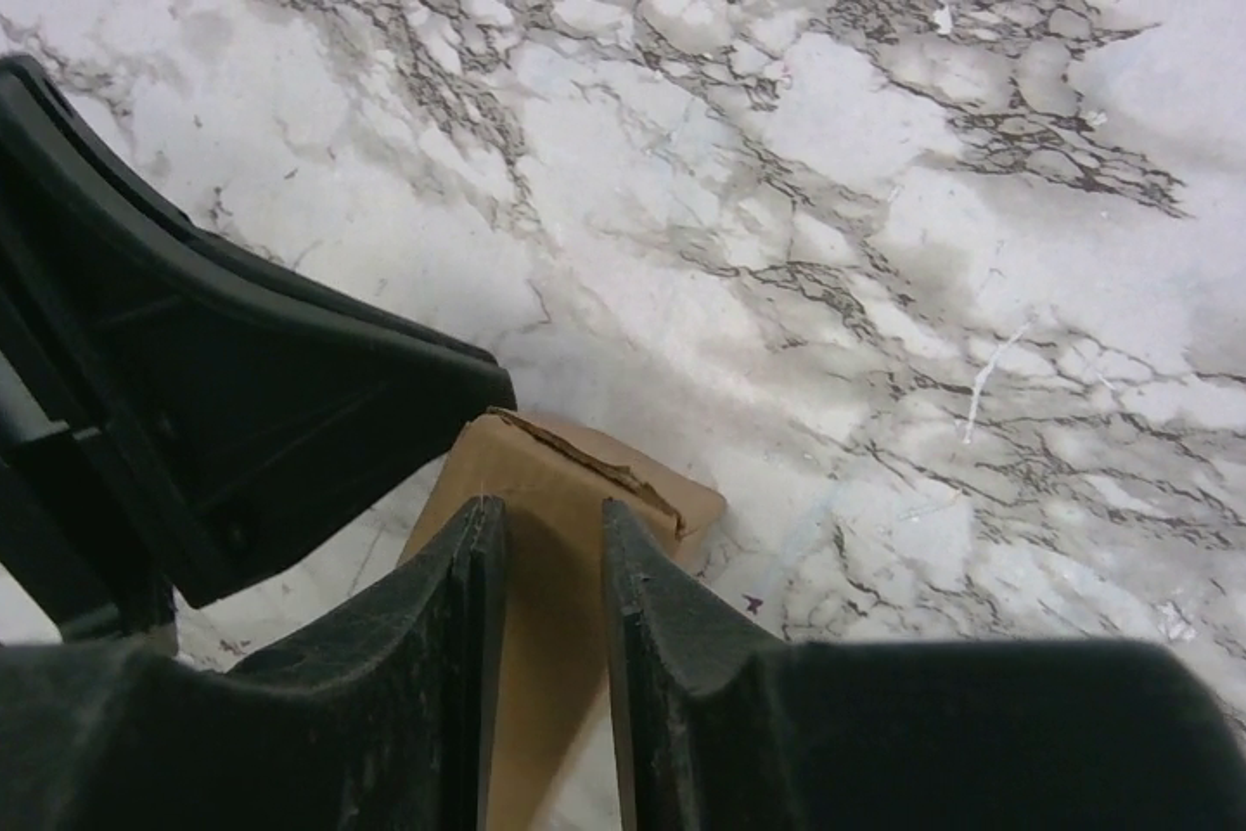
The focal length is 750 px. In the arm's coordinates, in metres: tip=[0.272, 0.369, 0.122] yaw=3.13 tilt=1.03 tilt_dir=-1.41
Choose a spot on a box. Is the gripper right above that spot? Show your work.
Box: pixel (544, 463)
Where the gripper would land: (561, 515)
Offset right in the image: about -0.004 m
Offset up in the image: about 0.011 m
Image right, in the arm's axes = (cos(yaw), sin(yaw)) = (cos(3.13), sin(3.13)) = (-1.000, 0.012)
Image up, in the arm's axes = (-sin(yaw), cos(yaw)) = (-0.012, -1.000)
Move = offset right * image right + offset up * image up = -0.004 * (-1.000, 0.012) + 0.011 * (-0.012, -1.000) = (0.004, -0.011) m
Goal = tip + move = (0.272, 0.369) + (0.004, -0.011) = (0.276, 0.358) m
Distance to move = sqrt(0.004^2 + (-0.011)^2) = 0.012 m
Lined up (within 0.02 m)? 0.012 < 0.02, so yes
